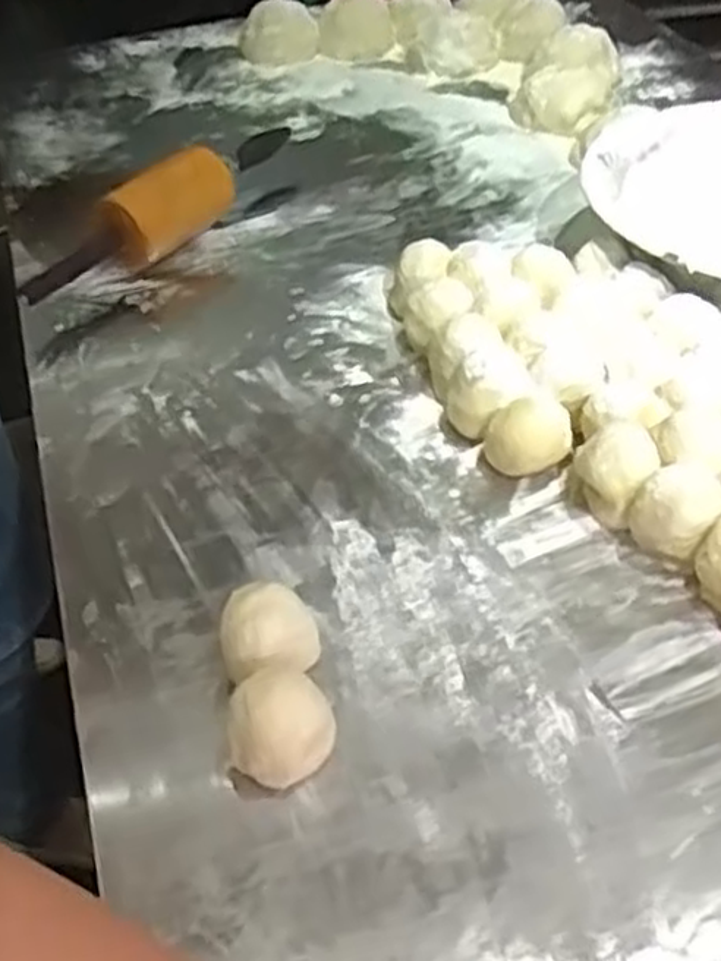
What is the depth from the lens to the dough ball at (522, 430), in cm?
65.6
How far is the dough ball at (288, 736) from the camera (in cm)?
51.1
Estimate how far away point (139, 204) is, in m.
0.866
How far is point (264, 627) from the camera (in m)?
0.520
